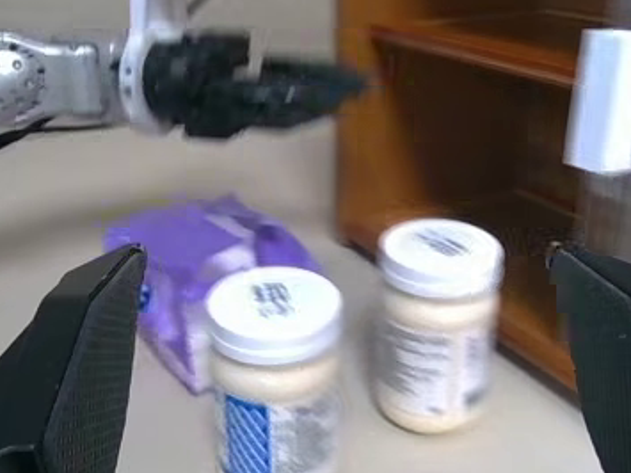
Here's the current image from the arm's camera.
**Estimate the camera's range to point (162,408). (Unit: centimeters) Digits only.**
36.9

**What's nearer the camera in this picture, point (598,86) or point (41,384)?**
point (41,384)

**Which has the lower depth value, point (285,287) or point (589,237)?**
point (285,287)

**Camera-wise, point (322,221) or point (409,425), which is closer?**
point (409,425)

